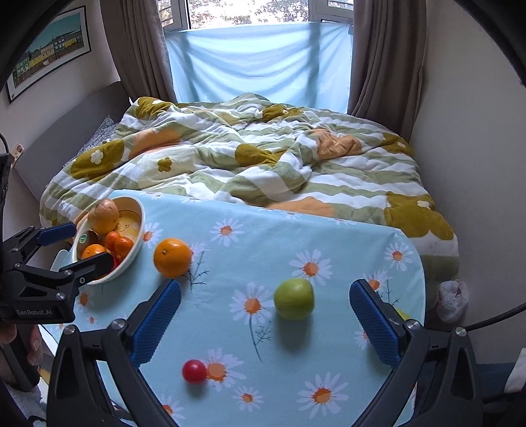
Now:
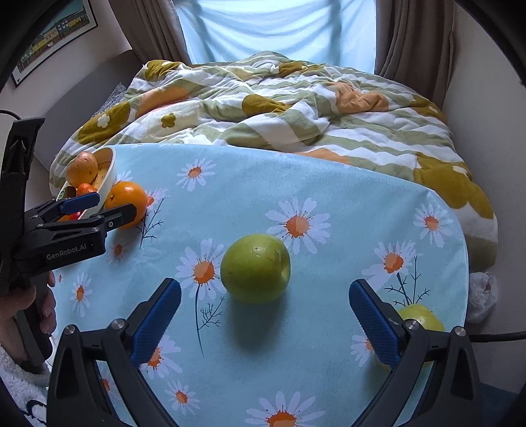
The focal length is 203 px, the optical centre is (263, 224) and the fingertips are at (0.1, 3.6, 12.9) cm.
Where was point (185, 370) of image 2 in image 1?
[248, 376]
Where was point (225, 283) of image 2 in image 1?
[275, 311]
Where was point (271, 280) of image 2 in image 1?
[308, 306]
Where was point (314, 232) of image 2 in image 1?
[322, 272]
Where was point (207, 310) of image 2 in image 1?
[260, 330]
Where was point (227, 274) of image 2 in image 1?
[284, 305]
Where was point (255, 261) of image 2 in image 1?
[301, 295]
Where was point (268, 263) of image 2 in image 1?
[308, 295]
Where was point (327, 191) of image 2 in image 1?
[327, 243]
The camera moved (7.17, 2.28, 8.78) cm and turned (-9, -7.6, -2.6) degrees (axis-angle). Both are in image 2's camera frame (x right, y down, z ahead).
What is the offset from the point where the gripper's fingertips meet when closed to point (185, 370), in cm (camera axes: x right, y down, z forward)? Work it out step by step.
In image 1: (248, 376)
Lens distortion: too large to triangulate
Depth ≈ 13.4 cm
Right of the camera ≈ -6.9 cm
Down from the camera ≈ 13.0 cm
From the fingertips = (right, down, depth) − fingertips = (-6.9, 13.0, 13.4) − (0.1, 3.6, 12.9) = (-7.0, 9.4, 0.5) cm
Between the fingers? no
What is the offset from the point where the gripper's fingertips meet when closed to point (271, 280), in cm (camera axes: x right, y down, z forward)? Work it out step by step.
In image 1: (308, 306)
Lens distortion: too large to triangulate
Depth ≈ 12.4 cm
Right of the camera ≈ 0.5 cm
Down from the camera ≈ 3.6 cm
From the fingertips = (right, down, depth) − fingertips = (0.5, 3.6, 12.4) − (0.1, 3.6, 12.9) = (0.4, 0.0, -0.5) cm
Between the fingers? yes
